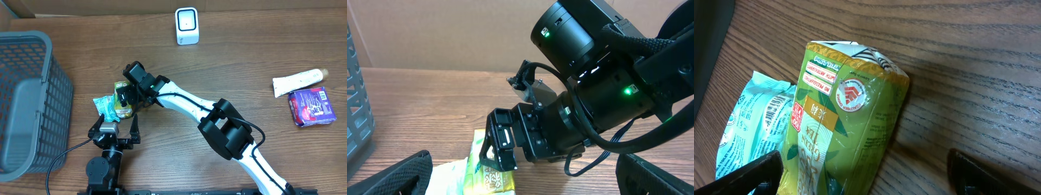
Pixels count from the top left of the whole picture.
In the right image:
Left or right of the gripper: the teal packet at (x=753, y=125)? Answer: left
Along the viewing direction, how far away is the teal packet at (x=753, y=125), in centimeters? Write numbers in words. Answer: thirteen centimetres
